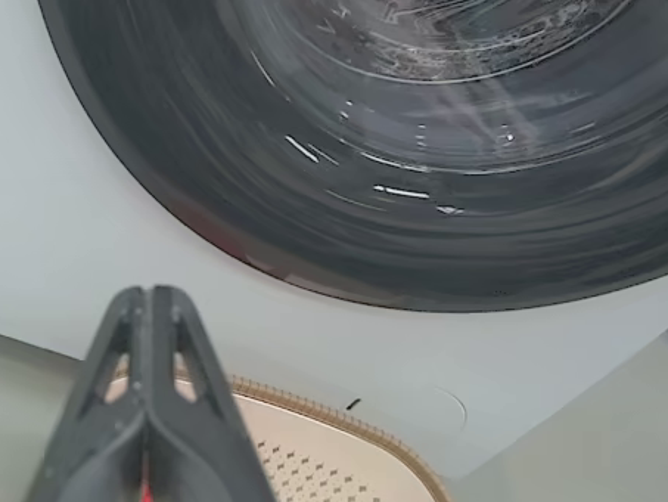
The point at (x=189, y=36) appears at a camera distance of 0.393 meters.
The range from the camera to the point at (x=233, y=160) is 0.430 meters.
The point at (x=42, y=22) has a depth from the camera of 0.380 meters.
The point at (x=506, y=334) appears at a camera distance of 0.583 meters.
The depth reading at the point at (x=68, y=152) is 0.437 meters.
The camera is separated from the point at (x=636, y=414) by 1.088 meters.
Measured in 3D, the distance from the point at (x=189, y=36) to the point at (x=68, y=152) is 0.113 meters.
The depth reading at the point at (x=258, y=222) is 0.452 meters.
